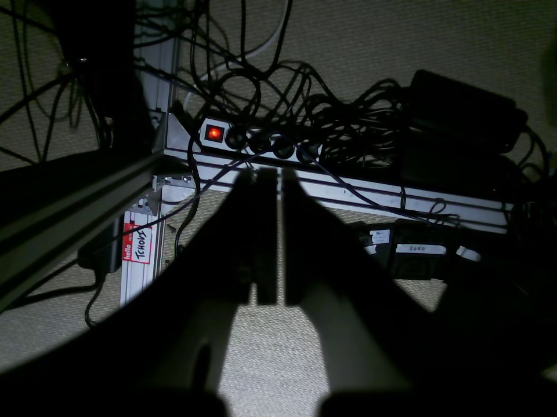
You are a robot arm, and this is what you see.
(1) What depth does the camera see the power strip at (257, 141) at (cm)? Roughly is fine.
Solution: Roughly 51cm from the viewpoint.
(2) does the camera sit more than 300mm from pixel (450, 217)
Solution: Yes.
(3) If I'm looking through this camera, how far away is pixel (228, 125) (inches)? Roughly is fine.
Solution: About 20in from the camera.
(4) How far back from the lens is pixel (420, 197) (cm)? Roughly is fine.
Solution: Close to 52cm.
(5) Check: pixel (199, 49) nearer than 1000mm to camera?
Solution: Yes.
